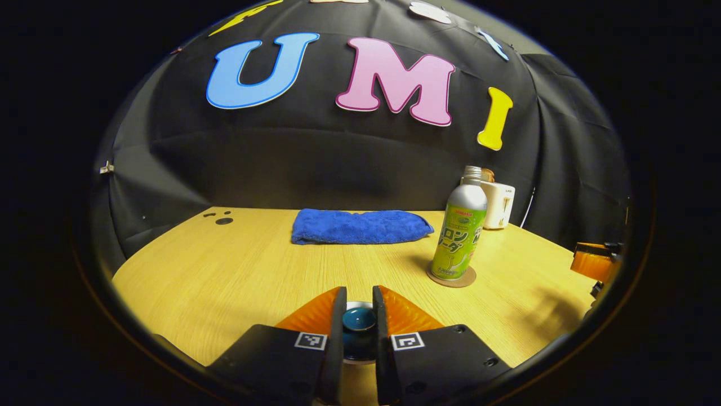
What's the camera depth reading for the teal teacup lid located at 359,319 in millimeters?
~93mm
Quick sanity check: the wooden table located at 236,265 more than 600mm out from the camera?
no
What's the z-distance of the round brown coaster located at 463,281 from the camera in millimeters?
~238mm
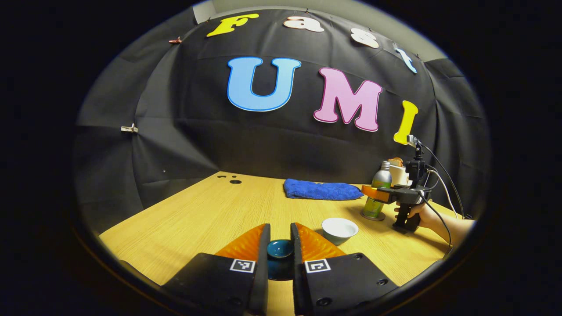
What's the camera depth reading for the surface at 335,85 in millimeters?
~547mm
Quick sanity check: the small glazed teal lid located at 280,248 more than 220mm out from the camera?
no
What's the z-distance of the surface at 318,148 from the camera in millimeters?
~656mm
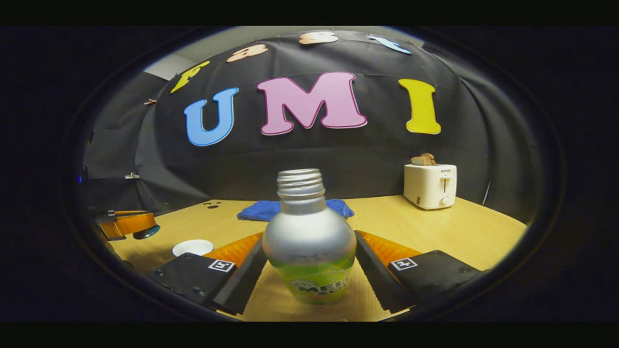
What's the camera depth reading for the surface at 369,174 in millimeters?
~548mm
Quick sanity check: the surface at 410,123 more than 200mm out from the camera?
yes
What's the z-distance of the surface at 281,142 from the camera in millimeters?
~556mm
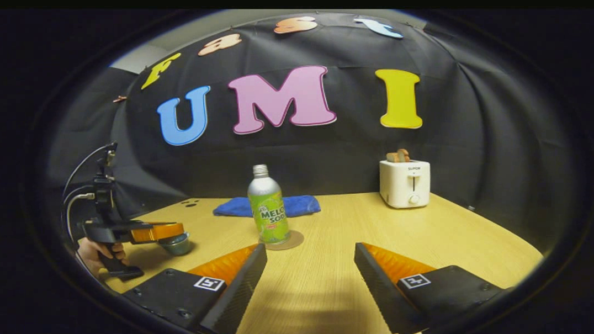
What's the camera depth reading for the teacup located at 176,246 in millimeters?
~271mm
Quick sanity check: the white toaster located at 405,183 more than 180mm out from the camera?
yes
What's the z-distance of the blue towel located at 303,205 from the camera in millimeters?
~542mm
